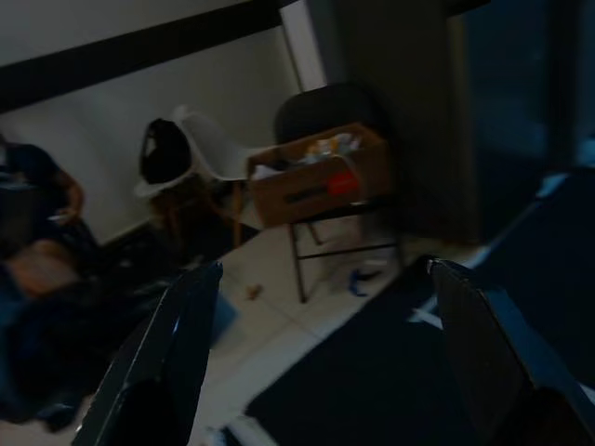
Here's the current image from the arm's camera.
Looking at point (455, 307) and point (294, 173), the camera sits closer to point (455, 307).
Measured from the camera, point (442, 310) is 10.1cm away.
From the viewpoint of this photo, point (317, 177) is 112.9cm away.
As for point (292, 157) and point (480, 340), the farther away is point (292, 157).
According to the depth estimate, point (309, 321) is 127.6cm from the camera.
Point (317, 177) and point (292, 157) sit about 26.6cm from each other.
